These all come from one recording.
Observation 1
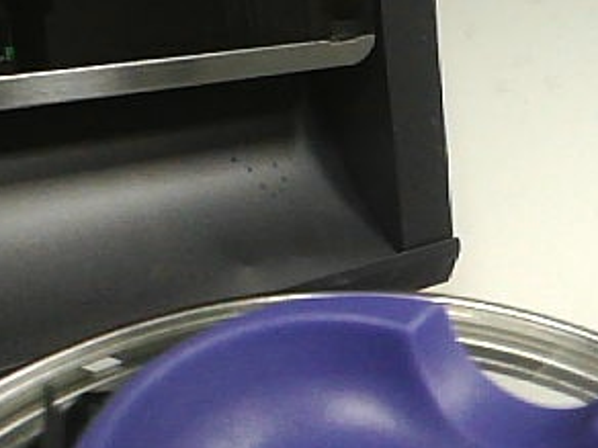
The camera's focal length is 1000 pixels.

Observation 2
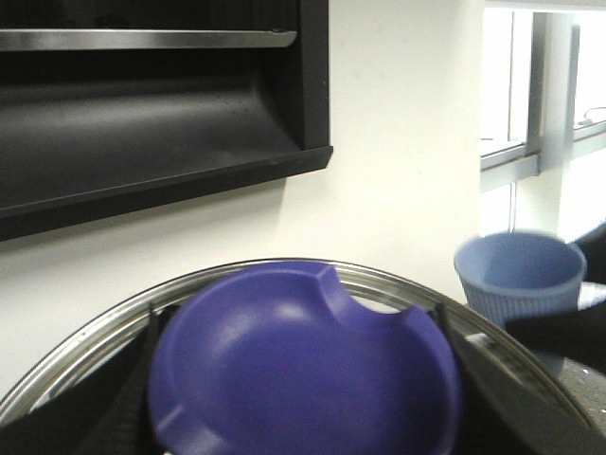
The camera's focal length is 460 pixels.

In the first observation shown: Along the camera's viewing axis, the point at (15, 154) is 42.0 cm out.
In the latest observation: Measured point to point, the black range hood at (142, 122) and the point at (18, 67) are 8.7 cm apart.
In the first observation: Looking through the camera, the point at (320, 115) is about 48.7 cm away.
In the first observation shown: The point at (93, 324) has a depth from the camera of 41.2 cm.
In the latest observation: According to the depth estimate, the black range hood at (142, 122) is 36.4 cm from the camera.
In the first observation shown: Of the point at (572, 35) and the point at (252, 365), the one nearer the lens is the point at (252, 365).
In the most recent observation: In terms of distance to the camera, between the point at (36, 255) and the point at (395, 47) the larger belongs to the point at (395, 47).
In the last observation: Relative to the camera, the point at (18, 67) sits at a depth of 31.6 cm.
